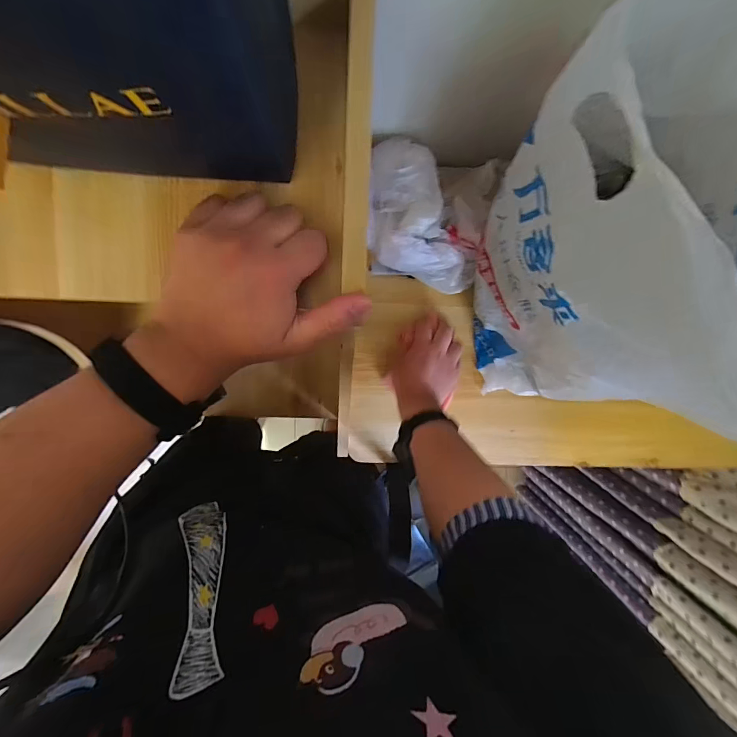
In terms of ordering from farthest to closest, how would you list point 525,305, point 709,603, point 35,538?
point 709,603 > point 525,305 > point 35,538

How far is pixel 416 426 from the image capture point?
536mm

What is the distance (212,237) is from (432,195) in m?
0.349

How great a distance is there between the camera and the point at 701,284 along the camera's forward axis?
0.234 meters

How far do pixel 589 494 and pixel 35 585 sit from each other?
3.804 ft

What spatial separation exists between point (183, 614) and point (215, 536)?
2.20 inches

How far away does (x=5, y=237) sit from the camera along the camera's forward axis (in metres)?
0.285

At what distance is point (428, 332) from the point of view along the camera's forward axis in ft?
1.961

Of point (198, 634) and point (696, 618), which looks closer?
point (198, 634)

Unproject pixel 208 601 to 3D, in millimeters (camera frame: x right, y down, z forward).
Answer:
(-99, 144, 245)

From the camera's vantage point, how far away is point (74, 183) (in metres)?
0.286

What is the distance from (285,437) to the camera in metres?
1.400

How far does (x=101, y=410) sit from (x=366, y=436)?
0.489 meters

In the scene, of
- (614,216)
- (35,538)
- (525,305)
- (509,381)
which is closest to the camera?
(35,538)

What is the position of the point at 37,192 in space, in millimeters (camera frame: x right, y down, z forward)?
(-238, -126, 285)

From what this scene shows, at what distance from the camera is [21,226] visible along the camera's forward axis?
0.287 m

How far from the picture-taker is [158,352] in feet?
0.862

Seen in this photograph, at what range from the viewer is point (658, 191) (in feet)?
0.778

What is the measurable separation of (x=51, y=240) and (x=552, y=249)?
405 mm

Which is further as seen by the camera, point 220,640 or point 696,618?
point 696,618

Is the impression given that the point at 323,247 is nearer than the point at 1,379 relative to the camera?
Yes

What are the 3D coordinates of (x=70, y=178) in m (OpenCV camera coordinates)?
(-0.215, -0.137, 0.286)

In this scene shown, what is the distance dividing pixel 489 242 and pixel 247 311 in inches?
13.21
